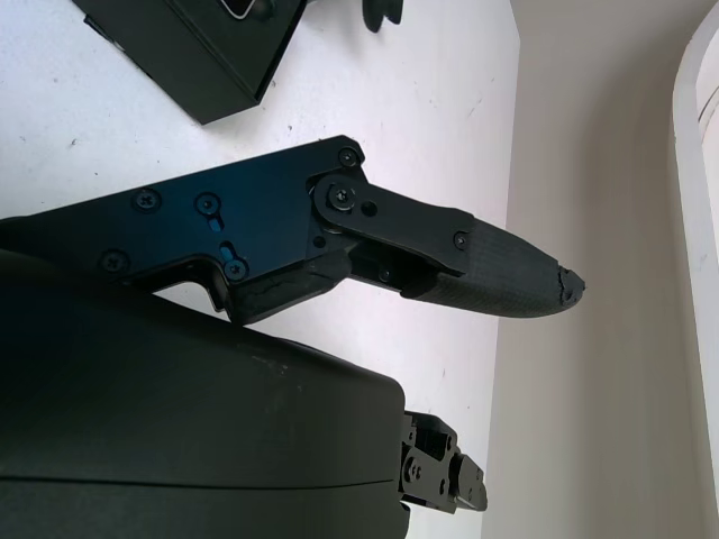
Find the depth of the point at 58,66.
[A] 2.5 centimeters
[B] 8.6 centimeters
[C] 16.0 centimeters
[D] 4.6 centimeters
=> [C] 16.0 centimeters
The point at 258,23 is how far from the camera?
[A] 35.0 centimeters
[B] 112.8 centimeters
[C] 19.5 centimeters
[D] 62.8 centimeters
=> [C] 19.5 centimeters
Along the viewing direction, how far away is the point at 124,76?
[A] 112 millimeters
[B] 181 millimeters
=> [B] 181 millimeters
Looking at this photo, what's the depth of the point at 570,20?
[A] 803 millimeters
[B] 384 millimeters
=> [A] 803 millimeters
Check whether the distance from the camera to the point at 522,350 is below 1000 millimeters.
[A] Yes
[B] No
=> [A] Yes
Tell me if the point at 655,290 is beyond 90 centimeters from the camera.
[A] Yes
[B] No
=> [B] No
